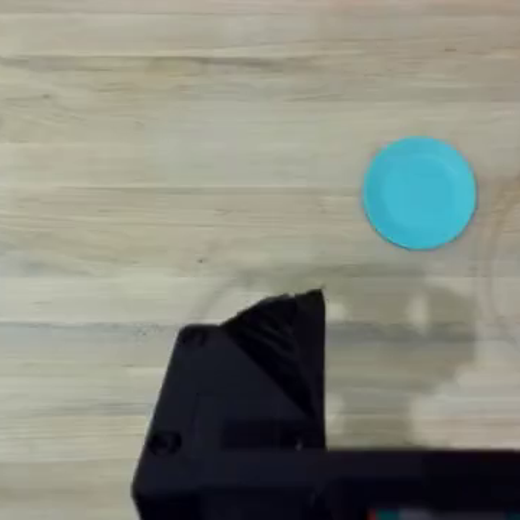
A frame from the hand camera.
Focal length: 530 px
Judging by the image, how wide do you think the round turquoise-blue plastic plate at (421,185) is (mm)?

115mm

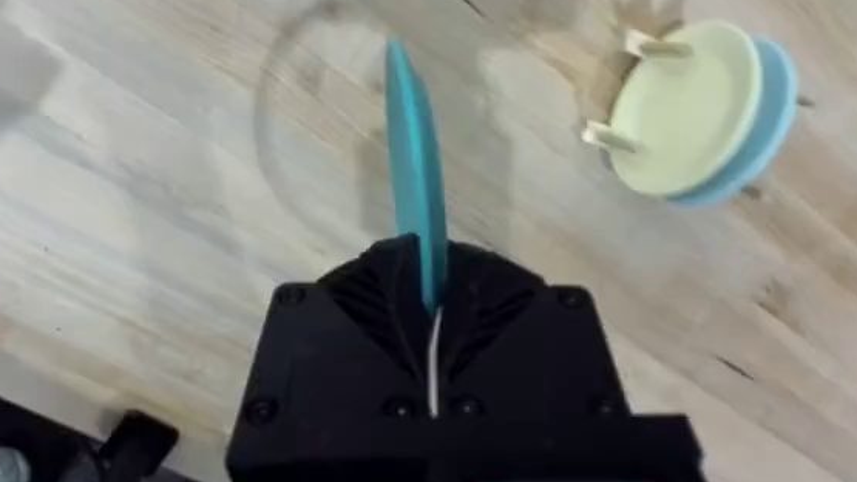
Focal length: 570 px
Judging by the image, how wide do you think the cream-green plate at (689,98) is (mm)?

111mm

